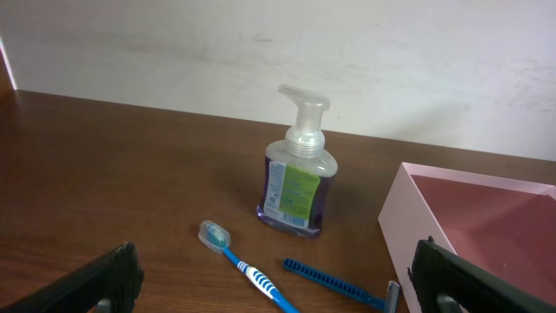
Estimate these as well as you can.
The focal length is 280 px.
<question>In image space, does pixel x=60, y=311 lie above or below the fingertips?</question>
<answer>below</answer>
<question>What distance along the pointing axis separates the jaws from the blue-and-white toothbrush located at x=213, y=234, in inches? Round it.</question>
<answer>6 in</answer>
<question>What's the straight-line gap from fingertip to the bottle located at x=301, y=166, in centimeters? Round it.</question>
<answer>20 cm</answer>
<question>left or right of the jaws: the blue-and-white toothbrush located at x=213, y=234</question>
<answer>left</answer>
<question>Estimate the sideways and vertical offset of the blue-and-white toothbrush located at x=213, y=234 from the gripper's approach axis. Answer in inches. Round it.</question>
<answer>left by 3 in, then down by 5 in</answer>
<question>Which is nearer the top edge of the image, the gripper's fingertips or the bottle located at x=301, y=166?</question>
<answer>the bottle located at x=301, y=166</answer>
